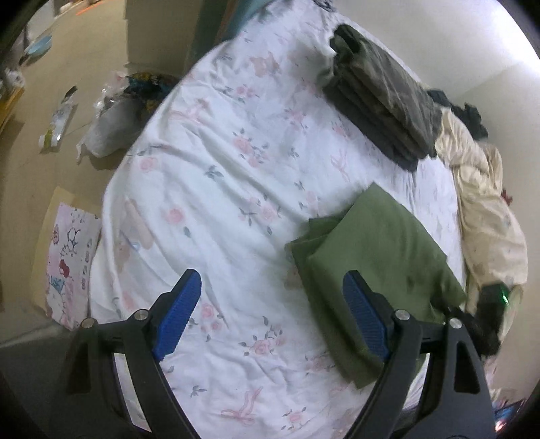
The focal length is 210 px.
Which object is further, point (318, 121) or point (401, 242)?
point (318, 121)

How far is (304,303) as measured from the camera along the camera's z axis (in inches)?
9.00

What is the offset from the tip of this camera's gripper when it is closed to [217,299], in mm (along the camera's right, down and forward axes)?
(-53, 46, 58)

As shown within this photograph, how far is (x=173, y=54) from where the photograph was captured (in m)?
0.451

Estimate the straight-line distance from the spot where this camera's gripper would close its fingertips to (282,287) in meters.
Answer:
0.103

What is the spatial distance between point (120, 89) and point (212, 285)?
0.757m

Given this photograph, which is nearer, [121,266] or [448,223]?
[121,266]

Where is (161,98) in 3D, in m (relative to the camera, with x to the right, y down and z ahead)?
(-0.359, -0.391, 0.535)

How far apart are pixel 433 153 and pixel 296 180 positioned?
35.4cm

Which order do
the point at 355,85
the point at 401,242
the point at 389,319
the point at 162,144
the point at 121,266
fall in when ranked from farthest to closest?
1. the point at 355,85
2. the point at 401,242
3. the point at 162,144
4. the point at 121,266
5. the point at 389,319

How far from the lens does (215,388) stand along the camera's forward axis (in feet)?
0.512

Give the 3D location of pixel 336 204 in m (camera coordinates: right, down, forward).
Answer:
(0.096, -0.019, 0.295)

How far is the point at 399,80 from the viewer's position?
0.300 metres

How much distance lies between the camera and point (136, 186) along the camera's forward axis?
0.175 metres

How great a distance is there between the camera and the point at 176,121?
0.210 m

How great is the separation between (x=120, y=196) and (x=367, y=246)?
0.274 m

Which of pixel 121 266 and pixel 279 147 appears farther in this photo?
pixel 279 147

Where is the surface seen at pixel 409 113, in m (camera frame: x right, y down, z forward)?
(0.271, -0.203, 0.303)

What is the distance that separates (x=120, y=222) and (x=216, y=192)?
0.106 m

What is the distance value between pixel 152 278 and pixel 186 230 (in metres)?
0.057

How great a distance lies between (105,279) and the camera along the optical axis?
0.141 metres

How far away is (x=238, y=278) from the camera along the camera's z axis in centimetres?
20.4

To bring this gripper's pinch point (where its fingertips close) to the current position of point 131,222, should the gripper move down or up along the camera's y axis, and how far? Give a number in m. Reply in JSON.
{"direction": "up", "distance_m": 0.030}

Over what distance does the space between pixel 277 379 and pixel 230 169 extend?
254 mm

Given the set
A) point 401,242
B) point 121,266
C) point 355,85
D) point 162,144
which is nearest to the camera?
point 121,266

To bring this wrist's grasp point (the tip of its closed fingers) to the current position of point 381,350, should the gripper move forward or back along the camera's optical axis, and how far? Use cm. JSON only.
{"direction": "back", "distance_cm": 7.2}

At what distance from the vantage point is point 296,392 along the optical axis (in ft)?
0.642
